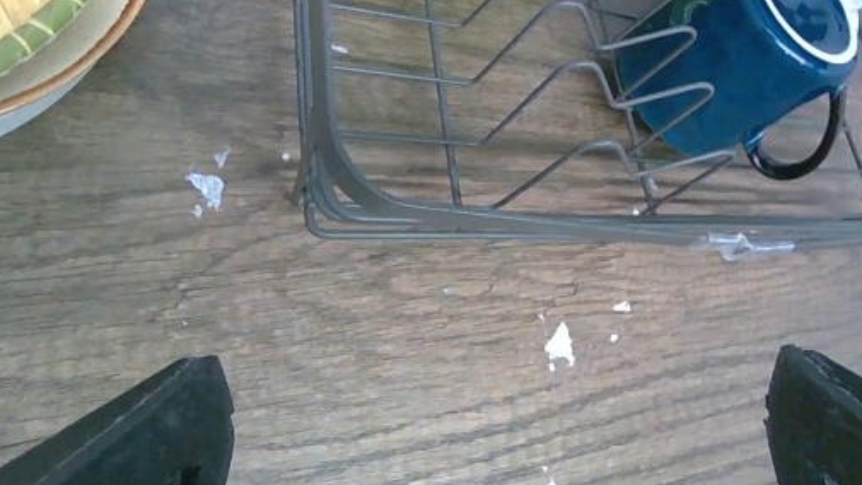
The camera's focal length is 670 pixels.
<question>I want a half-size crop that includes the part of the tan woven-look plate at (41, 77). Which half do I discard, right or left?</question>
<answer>right</answer>
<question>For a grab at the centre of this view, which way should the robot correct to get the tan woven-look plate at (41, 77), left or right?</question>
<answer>left</answer>
